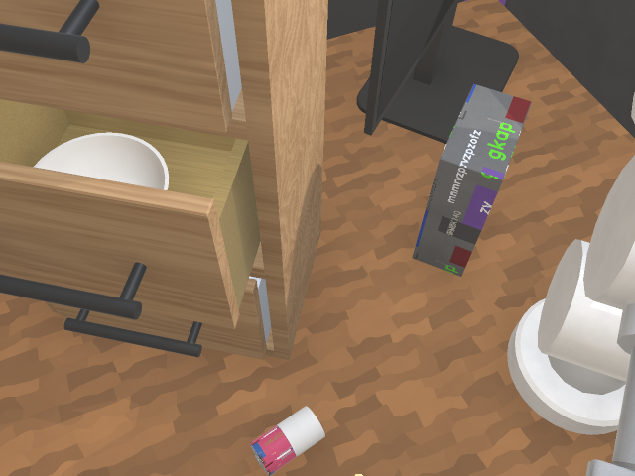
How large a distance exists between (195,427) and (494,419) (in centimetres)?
28.3

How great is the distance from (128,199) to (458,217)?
1.162 ft

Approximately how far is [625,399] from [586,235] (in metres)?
0.370

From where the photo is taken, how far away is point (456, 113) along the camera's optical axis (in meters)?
0.780

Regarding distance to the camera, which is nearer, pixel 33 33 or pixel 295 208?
pixel 33 33

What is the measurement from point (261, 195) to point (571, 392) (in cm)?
36.1

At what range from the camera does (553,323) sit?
50.0cm

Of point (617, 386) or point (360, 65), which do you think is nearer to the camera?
point (617, 386)

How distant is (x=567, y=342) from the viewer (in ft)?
1.557

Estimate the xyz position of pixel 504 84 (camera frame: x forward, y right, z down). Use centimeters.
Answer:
(81.2, 25.5, -20.9)

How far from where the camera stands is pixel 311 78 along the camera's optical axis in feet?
1.377

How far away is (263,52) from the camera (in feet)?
0.924

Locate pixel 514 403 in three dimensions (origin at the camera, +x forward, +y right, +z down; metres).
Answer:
(0.578, 0.191, 0.160)

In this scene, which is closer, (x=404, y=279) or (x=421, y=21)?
(x=421, y=21)

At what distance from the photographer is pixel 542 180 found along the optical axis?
0.732 metres

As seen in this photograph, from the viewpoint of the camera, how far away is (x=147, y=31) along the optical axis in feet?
0.888

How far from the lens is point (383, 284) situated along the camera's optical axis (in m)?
0.649
